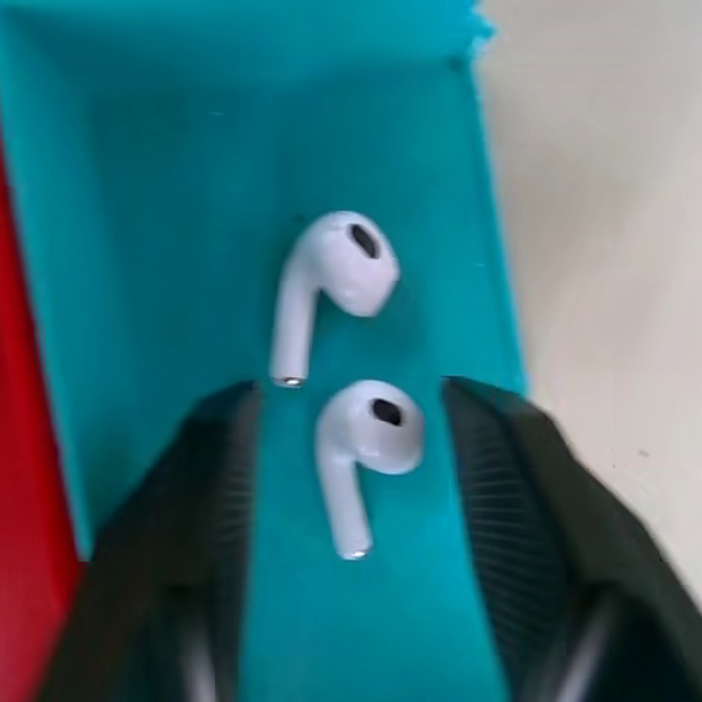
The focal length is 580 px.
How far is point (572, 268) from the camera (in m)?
0.124
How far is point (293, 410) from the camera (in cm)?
11.5
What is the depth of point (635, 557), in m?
0.062
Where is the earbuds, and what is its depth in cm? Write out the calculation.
Position in the image: (364, 438)
Edge pixels: (327, 512), (399, 388)
Apparent size = sqrt((399 - 327)**2 + (512 - 388)**2) = 143 px
Real size ~ 2.8 cm
Depth = focal length * real size / apparent size = 580 * 2.8 / 143 = 11.4 cm
